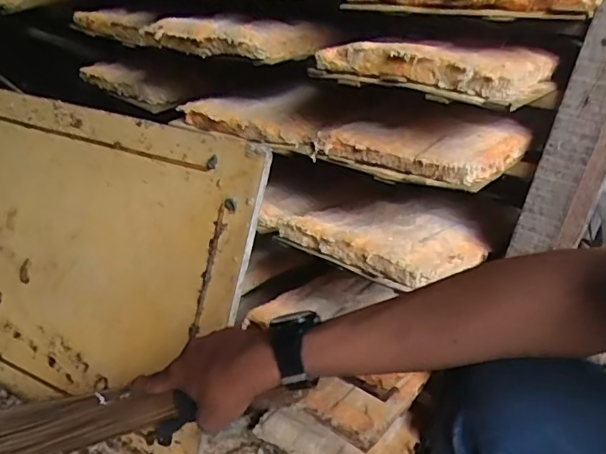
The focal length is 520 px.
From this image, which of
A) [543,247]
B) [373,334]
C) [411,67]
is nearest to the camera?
[373,334]

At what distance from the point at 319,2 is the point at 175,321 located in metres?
0.50

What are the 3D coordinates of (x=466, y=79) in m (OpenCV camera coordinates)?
(0.155, -0.140, 0.499)

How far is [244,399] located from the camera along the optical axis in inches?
16.07

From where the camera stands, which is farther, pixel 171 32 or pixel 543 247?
pixel 171 32

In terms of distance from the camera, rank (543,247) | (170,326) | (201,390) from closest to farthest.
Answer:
(201,390) < (543,247) < (170,326)

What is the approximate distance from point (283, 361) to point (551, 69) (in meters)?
0.47

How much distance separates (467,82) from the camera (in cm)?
50.1

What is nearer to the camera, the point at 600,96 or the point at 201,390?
the point at 201,390

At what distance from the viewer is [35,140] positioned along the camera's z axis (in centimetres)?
88.7

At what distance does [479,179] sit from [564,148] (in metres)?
0.13

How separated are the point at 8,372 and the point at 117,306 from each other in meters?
0.28

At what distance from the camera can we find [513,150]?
1.993 ft

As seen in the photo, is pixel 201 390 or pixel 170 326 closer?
pixel 201 390

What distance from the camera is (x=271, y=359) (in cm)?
39.5

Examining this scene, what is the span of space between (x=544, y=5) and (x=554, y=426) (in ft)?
1.20

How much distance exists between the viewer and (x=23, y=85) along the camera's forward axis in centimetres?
139.6

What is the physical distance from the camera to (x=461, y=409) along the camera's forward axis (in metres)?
0.35

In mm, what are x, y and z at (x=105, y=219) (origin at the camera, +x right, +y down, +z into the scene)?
(-307, -12, 816)

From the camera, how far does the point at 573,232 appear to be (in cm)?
68.4

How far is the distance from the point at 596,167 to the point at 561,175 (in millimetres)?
63

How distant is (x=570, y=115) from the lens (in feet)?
1.91

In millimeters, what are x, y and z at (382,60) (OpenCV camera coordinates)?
(81, -170, 536)
